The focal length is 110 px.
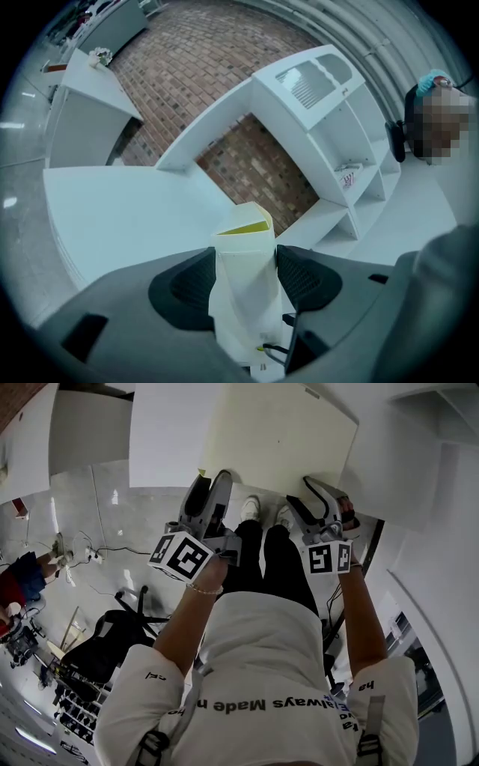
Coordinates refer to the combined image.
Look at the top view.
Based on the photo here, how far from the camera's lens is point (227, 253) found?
9.1 cm

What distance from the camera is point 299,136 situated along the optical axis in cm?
39.4

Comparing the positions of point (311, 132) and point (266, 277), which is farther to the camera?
point (311, 132)

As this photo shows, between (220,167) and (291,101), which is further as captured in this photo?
(220,167)

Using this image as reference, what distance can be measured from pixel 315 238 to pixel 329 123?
2.053 feet

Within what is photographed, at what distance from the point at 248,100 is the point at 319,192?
2.016ft

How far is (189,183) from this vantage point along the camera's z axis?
1.804 feet

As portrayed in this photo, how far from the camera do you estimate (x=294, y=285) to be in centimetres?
6.1

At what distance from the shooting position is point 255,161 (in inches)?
25.80

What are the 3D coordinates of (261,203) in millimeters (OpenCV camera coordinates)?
(122, 76, 699)

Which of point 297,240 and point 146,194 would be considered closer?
point 146,194

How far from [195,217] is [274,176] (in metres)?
0.49

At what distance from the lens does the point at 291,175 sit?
66.8 centimetres

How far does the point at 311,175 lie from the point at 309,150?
178 millimetres

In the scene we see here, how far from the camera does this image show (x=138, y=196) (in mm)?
229

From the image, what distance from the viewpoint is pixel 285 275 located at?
0.246 ft

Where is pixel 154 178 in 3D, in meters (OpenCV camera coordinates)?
(-0.298, -0.043, 0.325)
